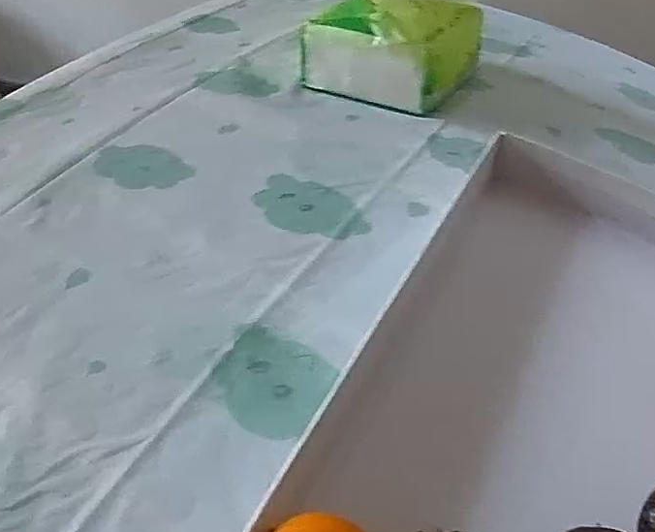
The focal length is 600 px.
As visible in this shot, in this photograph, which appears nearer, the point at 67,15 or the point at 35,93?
the point at 35,93

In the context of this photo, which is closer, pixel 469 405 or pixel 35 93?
pixel 469 405

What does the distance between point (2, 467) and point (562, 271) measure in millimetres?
264

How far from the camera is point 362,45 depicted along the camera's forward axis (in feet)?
1.261

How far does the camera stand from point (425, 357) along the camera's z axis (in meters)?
0.233

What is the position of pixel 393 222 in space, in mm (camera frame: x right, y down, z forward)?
(34, -23, 304)

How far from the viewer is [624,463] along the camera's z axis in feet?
0.658

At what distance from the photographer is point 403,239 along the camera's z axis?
0.963ft

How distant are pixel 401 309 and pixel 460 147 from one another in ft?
0.573

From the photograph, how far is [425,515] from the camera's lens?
0.598ft

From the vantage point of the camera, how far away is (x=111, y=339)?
0.775 ft

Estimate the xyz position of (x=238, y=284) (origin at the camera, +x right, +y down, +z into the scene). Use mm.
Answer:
(-39, 8, 264)

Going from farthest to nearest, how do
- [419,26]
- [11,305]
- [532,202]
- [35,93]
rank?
1. [35,93]
2. [419,26]
3. [532,202]
4. [11,305]

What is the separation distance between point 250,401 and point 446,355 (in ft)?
0.263

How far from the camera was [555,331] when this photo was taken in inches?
9.80

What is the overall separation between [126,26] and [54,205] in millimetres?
1141

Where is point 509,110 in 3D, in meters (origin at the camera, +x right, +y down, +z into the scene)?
(0.133, -0.120, 0.421)

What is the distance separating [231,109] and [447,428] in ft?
0.885

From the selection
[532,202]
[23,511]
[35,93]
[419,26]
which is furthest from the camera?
[35,93]

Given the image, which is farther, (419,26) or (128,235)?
(419,26)

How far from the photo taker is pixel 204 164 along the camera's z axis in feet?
1.114

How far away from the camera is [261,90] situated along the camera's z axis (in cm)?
41.7

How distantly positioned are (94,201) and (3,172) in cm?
8.6
